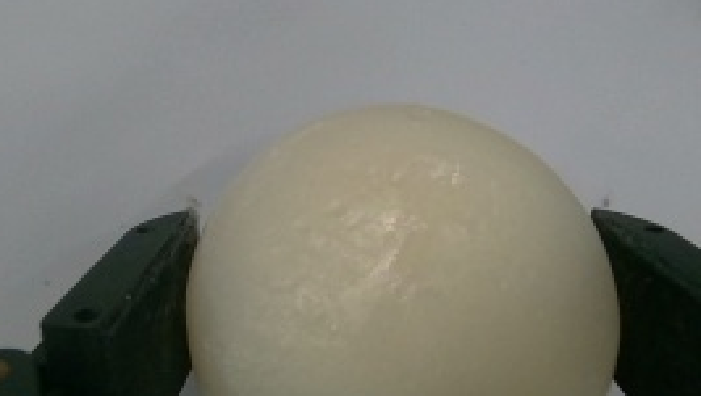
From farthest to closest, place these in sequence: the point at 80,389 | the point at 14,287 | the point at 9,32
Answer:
the point at 9,32
the point at 14,287
the point at 80,389

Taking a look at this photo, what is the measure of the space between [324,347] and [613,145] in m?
0.098

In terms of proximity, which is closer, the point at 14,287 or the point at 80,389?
the point at 80,389

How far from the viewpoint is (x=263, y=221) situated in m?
0.079

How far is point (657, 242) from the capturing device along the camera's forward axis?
0.085 m

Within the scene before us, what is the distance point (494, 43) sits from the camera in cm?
14.7

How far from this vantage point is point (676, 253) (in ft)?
0.268

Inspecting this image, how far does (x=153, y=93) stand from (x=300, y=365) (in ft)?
0.287

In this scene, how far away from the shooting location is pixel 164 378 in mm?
77

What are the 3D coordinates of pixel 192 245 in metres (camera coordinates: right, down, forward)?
(-0.025, 0.008, 0.090)

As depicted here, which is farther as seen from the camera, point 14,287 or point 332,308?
point 14,287

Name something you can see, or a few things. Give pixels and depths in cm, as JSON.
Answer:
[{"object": "ball", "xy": [405, 321], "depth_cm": 7.1}]

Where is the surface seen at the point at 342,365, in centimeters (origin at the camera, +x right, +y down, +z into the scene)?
(-0.1, 2.1, 7.0)

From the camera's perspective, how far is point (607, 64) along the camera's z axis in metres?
0.147

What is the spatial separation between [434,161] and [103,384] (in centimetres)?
5.1

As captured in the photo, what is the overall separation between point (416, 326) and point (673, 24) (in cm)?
13.0

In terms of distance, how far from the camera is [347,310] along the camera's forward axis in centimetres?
7.2

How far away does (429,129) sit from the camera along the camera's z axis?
85 mm
